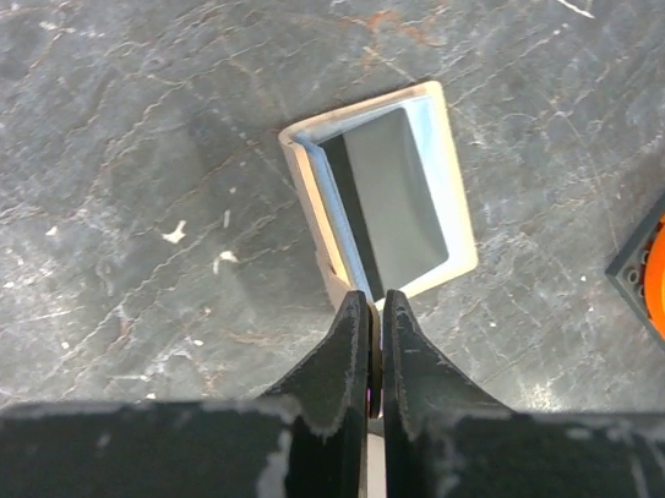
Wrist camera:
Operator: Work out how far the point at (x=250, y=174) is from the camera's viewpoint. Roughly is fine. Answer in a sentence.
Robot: The point at (x=250, y=174) sits 24 cm from the camera.
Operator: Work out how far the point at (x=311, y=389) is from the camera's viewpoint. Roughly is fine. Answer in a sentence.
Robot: The point at (x=311, y=389) sits 8 cm from the camera.
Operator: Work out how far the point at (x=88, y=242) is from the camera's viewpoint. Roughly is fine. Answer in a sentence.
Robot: The point at (x=88, y=242) sits 23 cm from the camera.
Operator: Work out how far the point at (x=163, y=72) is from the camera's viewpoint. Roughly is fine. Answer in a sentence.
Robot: The point at (x=163, y=72) sits 22 cm from the camera.
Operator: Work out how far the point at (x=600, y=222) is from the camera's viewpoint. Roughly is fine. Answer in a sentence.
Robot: The point at (x=600, y=222) sits 32 cm from the camera.
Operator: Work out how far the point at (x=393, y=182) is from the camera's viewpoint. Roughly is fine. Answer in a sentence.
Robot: The point at (x=393, y=182) sits 26 cm from the camera.
